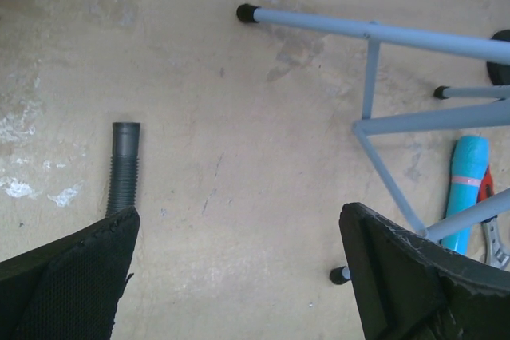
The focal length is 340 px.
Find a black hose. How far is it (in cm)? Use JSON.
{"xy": [124, 128], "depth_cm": 30.4}
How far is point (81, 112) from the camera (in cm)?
31.2
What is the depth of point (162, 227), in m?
0.341
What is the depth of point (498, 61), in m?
0.221
